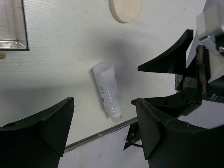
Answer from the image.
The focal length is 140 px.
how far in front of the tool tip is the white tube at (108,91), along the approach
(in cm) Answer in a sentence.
The gripper's remaining advance to be level with the white tube at (108,91) is 10.0 centimeters.
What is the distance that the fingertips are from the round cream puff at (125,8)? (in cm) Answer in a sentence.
The distance from the fingertips to the round cream puff at (125,8) is 22.0 centimeters.
